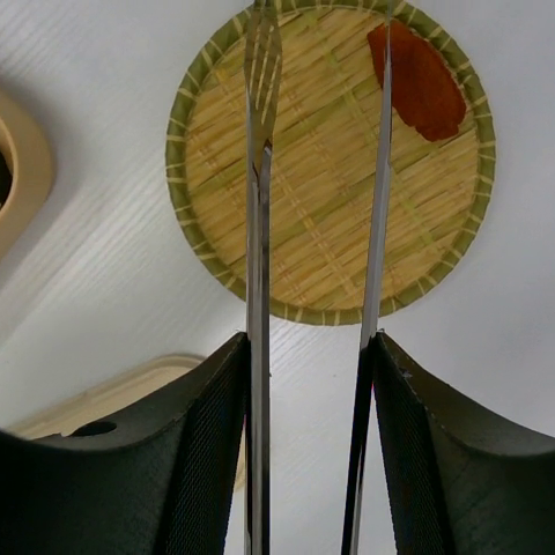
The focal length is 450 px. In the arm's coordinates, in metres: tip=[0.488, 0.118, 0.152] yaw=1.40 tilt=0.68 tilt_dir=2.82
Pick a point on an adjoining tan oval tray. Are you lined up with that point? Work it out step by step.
Adjoining tan oval tray: at (21, 143)
Spot straight below the gripper: (286, 276)
Error right in the picture ≈ -0.127 m
Error up in the picture ≈ 0.069 m
Picture right, in the arm's axes = (cos(yaw), sin(yaw)) = (cos(1.40), sin(1.40)) = (0.170, 0.985)
Picture up, in the arm's axes = (-sin(yaw), cos(yaw)) = (-0.985, 0.170)
Move = error right × picture right + error up × picture up = -0.127 × (0.170, 0.985) + 0.069 × (-0.985, 0.170) = (-0.090, -0.113) m
Goal = tip + move = (0.488, 0.118) + (-0.090, -0.113) = (0.398, 0.005) m
Length of the move = √((-0.090)² + (-0.113)²) = 0.144 m
Lined up (within 0.02 m)? 0.144 ≥ 0.02, so no
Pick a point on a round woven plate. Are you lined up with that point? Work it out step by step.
Round woven plate: at (326, 127)
Spot straight below the gripper: (286, 276)
Error right in the picture ≈ 0.022 m
Error up in the picture ≈ 0.083 m
Picture right, in the arm's axes = (cos(yaw), sin(yaw)) = (cos(1.40), sin(1.40)) = (0.170, 0.985)
Picture up, in the arm's axes = (-sin(yaw), cos(yaw)) = (-0.985, 0.170)
Move = error right × picture right + error up × picture up = 0.022 × (0.170, 0.985) + 0.083 × (-0.985, 0.170) = (-0.078, 0.036) m
Goal = tip + move = (0.488, 0.118) + (-0.078, 0.036) = (0.410, 0.154) m
Length of the move = √((-0.078)² + 0.036²) = 0.086 m
Lined up (within 0.02 m)? 0.086 ≥ 0.02, so no
